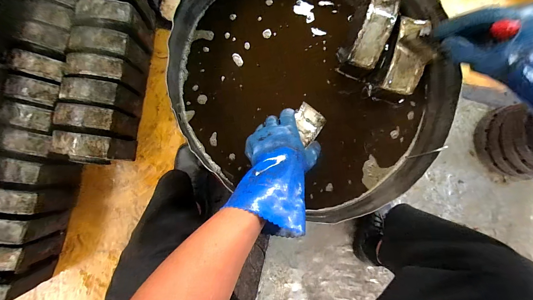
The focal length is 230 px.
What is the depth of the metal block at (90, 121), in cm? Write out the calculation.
Edges: (54, 112), (137, 127)
Actual size ≈ 26.7 cm
Apparent size = sqrt((137 - 54)^2 + (127 - 112)^2) = 84 px
Depth = focal length * actual size / apparent size = 230 * 26.7 / 84 = 73.1 cm
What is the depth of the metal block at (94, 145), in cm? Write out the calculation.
Edges: (51, 143), (135, 154)
Actual size ≈ 26.7 cm
Apparent size = sqrt((135 - 51)^2 + (154 - 143)^2) = 85 px
Depth = focal length * actual size / apparent size = 230 * 26.7 / 85 = 72.2 cm
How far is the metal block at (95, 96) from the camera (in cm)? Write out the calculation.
Edges: (61, 84), (142, 102)
Actual size ≈ 26.4 cm
Apparent size = sqrt((142 - 61)^2 + (102 - 84)^2) = 83 px
Depth = focal length * actual size / apparent size = 230 * 26.4 / 83 = 73.2 cm
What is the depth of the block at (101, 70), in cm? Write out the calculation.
Edges: (66, 59), (146, 80)
Actual size ≈ 25.9 cm
Apparent size = sqrt((146 - 66)^2 + (80 - 59)^2) = 83 px
Depth = focal length * actual size / apparent size = 230 * 25.9 / 83 = 71.8 cm
